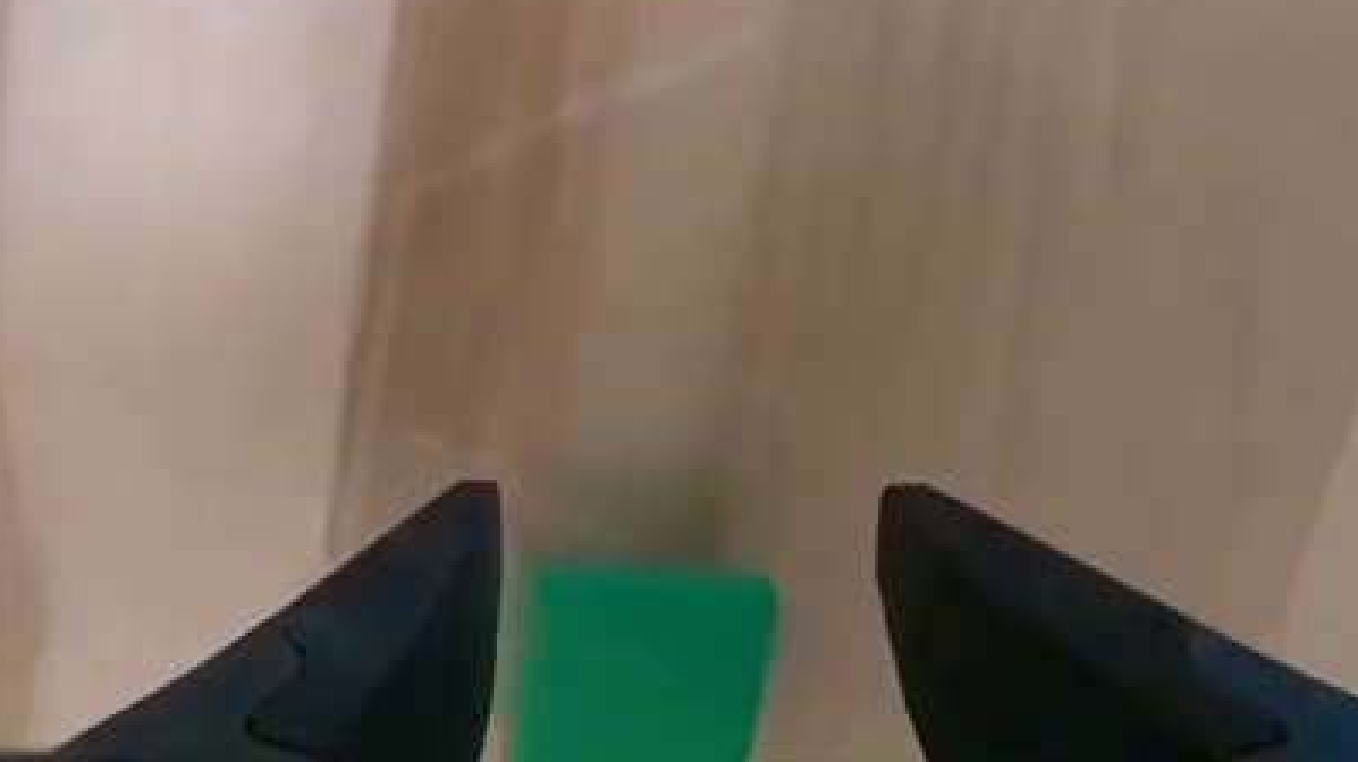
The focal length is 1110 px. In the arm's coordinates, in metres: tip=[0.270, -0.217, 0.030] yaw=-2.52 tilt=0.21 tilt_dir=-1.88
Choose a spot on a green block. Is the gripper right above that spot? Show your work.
Green block: pixel (641, 634)
Going straight down, the gripper lands at: (622, 448)
Gap right in the picture ≈ 0.000 m
Gap up in the picture ≈ -0.019 m
Picture right, in the arm's axes = (cos(yaw), sin(yaw)) = (cos(-2.52), sin(-2.52)) = (-0.813, -0.582)
Picture up, in the arm's axes = (-sin(yaw), cos(yaw)) = (0.582, -0.813)
Move = gap right · picture right + gap up · picture up = 0.000 · (-0.813, -0.582) + (-0.019) · (0.582, -0.813) = (-0.011, 0.015) m
Goal = tip + move = (0.270, -0.217) + (-0.011, 0.015) = (0.259, -0.202) m
Length of the move = √((-0.011)² + 0.015²) = 0.019 m
Lined up (within 0.02 m)? 0.019 < 0.02, so yes
